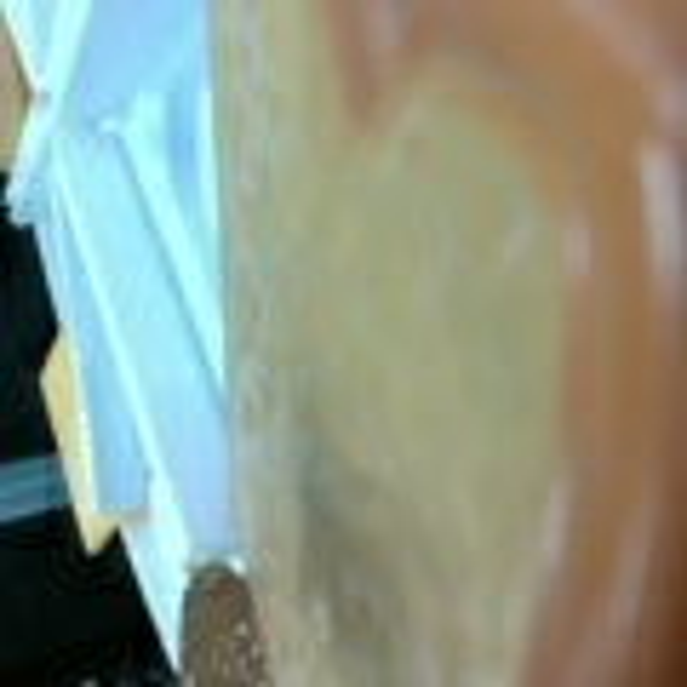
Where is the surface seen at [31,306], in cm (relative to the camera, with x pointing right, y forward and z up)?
(-25.9, 66.7, 4.9)

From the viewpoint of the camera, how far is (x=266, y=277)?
0.072 metres

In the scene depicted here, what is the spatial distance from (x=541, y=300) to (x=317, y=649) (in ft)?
0.167

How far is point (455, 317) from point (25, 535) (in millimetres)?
723

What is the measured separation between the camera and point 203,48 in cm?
12.1

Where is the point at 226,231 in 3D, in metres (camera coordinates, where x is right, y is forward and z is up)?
(-0.015, 0.092, 0.015)

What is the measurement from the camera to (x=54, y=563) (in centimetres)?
68.6

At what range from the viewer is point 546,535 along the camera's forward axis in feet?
0.089

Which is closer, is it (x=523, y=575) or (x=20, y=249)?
(x=523, y=575)

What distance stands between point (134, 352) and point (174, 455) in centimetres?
1.8

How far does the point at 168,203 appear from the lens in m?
0.144

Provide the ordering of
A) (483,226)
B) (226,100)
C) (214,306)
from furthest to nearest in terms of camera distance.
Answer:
(214,306) → (226,100) → (483,226)

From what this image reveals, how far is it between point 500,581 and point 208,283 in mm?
112

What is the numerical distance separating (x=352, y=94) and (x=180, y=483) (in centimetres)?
8.7

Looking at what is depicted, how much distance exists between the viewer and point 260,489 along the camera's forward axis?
0.296 ft

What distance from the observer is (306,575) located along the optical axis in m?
0.070

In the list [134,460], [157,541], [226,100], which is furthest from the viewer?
[157,541]

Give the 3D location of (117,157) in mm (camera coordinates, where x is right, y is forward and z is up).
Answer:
(-43, 149, 36)

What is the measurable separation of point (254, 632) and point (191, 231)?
0.229 feet

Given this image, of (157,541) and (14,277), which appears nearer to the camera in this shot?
(157,541)

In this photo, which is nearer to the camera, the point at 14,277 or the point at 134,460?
the point at 134,460

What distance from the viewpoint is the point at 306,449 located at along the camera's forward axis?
64 millimetres

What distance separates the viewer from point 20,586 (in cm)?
67.4
